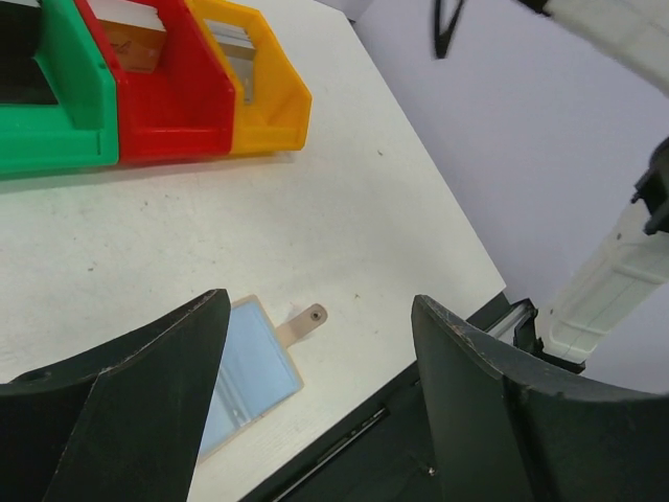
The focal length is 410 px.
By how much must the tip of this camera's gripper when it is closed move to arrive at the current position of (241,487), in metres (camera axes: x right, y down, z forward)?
(-0.067, 0.167, 0.173)

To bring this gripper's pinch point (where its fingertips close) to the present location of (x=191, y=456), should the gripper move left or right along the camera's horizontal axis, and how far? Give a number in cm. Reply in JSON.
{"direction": "left", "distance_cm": 3.5}

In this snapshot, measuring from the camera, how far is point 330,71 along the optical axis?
2.433ft

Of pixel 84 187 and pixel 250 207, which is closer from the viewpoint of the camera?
pixel 84 187

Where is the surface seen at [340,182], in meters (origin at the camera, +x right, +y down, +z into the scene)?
(0.012, -0.107, 0.601)

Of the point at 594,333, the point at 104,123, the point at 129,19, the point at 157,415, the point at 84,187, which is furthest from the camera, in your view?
the point at 594,333

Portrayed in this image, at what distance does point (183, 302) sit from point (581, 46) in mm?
771

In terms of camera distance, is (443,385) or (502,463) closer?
(502,463)

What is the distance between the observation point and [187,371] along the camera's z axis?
0.111m

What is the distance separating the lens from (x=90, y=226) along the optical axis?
13.38 inches

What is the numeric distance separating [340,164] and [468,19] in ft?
1.499

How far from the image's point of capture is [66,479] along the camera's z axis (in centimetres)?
6.6

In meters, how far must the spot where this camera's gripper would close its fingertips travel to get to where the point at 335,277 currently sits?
0.353

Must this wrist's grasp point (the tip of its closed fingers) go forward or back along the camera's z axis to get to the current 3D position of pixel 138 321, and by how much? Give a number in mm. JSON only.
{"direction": "forward", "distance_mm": 181}

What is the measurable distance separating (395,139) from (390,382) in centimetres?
48.2

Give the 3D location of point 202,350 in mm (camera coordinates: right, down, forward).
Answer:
(-39, 28, 122)

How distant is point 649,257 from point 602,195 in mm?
413

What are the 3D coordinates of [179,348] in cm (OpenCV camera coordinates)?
(-3.9, 2.4, 10.5)

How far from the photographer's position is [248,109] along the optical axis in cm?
53.6

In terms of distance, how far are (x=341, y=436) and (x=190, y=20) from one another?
0.450 meters

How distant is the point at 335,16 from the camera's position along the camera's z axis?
87.5cm

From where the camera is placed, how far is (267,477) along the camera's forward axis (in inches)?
13.34

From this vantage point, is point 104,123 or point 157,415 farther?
point 104,123

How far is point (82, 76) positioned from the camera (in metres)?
0.330

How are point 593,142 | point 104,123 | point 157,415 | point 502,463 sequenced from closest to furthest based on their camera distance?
point 502,463, point 157,415, point 104,123, point 593,142

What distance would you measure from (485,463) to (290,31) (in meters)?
0.777

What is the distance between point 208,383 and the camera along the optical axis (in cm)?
12.9
